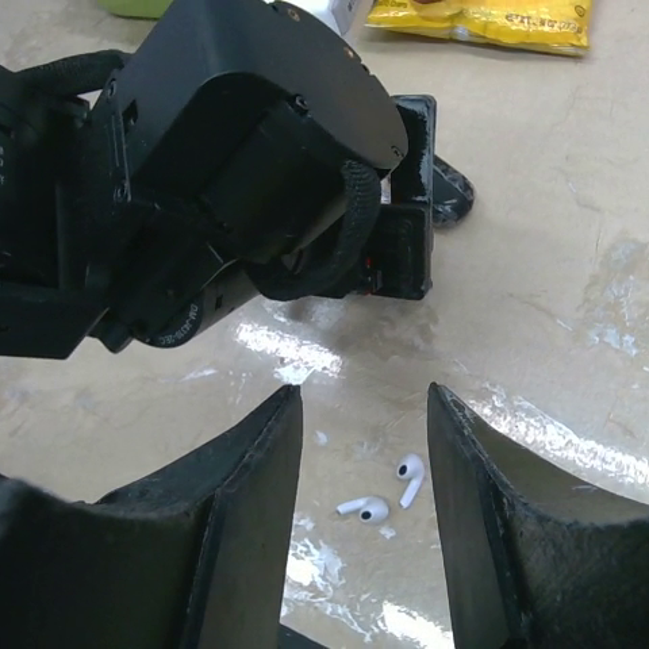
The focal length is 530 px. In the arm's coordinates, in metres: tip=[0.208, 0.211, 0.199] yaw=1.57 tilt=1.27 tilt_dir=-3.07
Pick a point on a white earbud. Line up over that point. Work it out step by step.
White earbud: pixel (413, 469)
Spot straight below the gripper: (437, 478)
Gap right in the image ≈ -0.013 m
Gap up in the image ≈ 0.004 m
Image right, in the arm's axes = (cos(yaw), sin(yaw)) = (cos(1.57), sin(1.57)) = (0.001, 1.000)
Image up, in the arm's axes = (-sin(yaw), cos(yaw)) = (-1.000, 0.001)
Move = gap right × image right + gap up × image up = -0.013 × (0.001, 1.000) + 0.004 × (-1.000, 0.001) = (-0.004, -0.013) m
Goal = tip + move = (0.208, 0.211) + (-0.004, -0.013) = (0.204, 0.198) m
Distance to move = √((-0.004)² + (-0.013)²) = 0.014 m
Lined up to begin with (within 0.02 m)? 0.014 < 0.02, so yes
